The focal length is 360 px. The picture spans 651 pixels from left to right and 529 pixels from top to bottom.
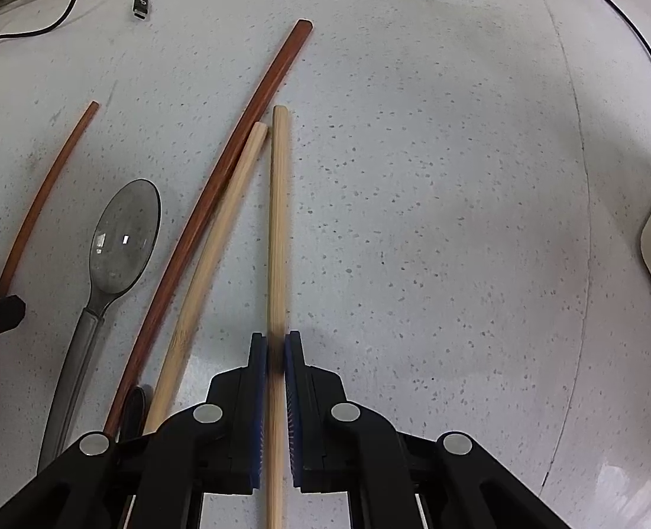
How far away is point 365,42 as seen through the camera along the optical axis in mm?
157

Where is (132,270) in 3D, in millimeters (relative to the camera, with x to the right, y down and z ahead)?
(-76, 3, 129)

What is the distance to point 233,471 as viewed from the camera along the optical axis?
0.210 ft

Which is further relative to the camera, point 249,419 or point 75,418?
point 75,418

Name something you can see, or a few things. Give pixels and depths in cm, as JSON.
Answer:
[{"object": "dark utensil", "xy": [134, 408], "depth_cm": 12.3}, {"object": "dark brown chopstick", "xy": [204, 205], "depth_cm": 13.8}]

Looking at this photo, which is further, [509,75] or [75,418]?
[509,75]

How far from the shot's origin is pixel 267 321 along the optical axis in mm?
131

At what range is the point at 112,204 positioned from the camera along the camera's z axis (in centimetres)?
13.3

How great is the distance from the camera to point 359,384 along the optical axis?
12.8cm

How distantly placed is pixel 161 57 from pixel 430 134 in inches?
5.80

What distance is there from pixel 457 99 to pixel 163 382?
0.175 meters

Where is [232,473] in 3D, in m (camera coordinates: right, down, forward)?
(-0.018, 0.043, 0.064)

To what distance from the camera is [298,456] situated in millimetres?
73

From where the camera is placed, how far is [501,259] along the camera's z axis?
13.5 cm

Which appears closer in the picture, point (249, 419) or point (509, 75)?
point (249, 419)

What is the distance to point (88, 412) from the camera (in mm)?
126

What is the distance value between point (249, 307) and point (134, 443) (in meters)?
0.073

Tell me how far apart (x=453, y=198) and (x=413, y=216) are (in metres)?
0.019
